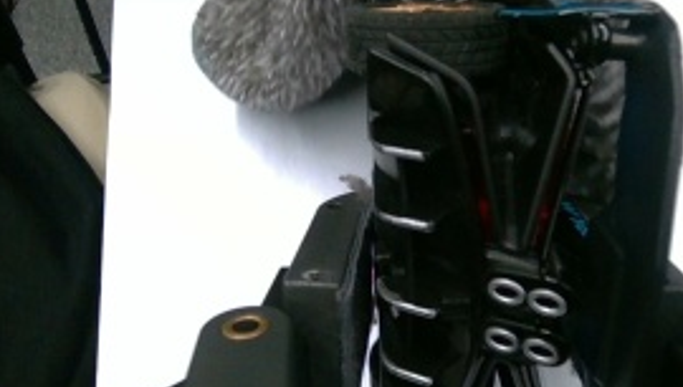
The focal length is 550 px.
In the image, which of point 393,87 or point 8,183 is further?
point 8,183

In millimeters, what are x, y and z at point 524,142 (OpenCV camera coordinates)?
(25, -7, 73)

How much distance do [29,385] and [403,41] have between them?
0.809 feet

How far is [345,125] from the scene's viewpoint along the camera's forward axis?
0.208 metres

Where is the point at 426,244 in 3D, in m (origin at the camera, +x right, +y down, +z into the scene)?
(0.012, 0.007, 0.078)

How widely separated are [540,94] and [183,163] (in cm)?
15.9

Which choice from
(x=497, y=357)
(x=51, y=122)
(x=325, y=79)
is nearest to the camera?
(x=497, y=357)

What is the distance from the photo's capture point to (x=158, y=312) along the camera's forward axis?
0.181m

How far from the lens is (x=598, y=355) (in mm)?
71

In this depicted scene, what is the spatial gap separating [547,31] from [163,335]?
0.493 ft

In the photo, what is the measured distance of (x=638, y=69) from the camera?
62 millimetres

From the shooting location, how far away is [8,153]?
29.9 centimetres

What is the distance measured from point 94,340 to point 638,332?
0.838 feet

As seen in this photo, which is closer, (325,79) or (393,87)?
(393,87)

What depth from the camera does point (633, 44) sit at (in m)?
0.062

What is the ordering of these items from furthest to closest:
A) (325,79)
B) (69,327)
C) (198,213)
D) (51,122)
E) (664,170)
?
(51,122), (69,327), (198,213), (325,79), (664,170)

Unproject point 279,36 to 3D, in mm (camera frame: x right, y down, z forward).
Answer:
(-18, -48, 171)

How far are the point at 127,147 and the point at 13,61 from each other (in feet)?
1.191

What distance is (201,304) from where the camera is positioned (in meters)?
0.180

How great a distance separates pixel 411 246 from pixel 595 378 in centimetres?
3.1

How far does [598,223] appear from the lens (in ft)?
0.233

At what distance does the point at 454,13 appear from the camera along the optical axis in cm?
7.1

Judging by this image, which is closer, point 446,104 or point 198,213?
point 446,104
